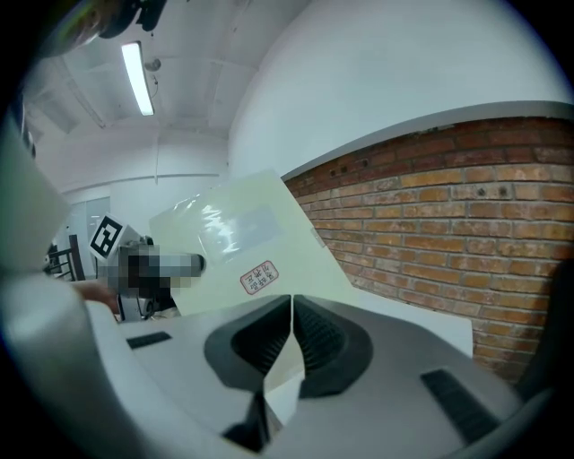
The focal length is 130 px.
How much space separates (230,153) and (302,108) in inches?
92.56

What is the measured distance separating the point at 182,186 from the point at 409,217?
3244 mm

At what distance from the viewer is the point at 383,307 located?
1.474ft

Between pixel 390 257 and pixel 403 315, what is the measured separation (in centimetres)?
24.3

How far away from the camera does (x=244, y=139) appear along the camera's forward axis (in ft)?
5.288

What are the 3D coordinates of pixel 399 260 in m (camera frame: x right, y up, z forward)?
(0.447, -0.144, 0.457)

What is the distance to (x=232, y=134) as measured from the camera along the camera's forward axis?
229.3cm

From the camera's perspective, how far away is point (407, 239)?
428mm

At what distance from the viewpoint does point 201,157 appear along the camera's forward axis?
239.6 cm

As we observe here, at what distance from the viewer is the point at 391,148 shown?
434 millimetres

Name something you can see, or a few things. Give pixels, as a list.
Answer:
- small red-framed stamp (258,278)

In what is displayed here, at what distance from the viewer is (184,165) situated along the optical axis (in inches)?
86.64

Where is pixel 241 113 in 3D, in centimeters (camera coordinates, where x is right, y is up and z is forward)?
(-79.2, 180.7, 172.6)

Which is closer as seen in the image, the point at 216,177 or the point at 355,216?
the point at 355,216

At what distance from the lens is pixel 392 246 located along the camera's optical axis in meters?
0.482

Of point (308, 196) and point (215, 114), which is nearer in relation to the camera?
point (308, 196)

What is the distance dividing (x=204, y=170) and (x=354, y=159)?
294.9 centimetres

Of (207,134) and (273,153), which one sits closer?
(273,153)
